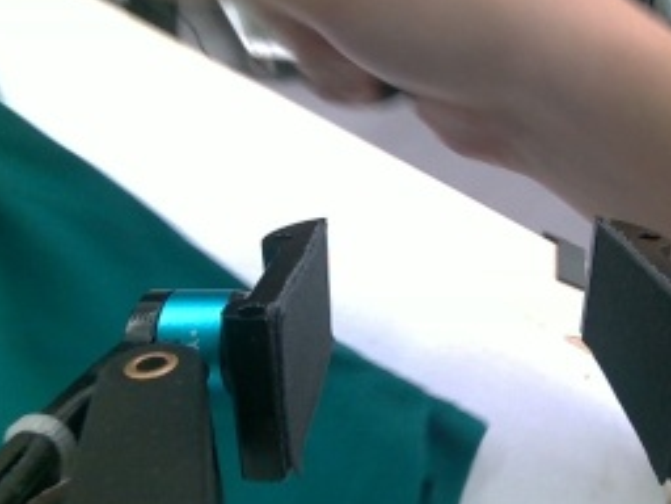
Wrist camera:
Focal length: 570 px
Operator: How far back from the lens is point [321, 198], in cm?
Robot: Approximately 30.3 cm.
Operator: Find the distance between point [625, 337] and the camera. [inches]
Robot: Approximately 3.6 in.
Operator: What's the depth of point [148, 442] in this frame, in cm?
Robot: Approximately 6.1 cm.
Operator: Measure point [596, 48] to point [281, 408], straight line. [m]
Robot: Approximately 0.112 m.
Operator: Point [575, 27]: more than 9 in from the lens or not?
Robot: No.
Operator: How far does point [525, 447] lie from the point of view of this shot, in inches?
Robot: Approximately 8.6 in.
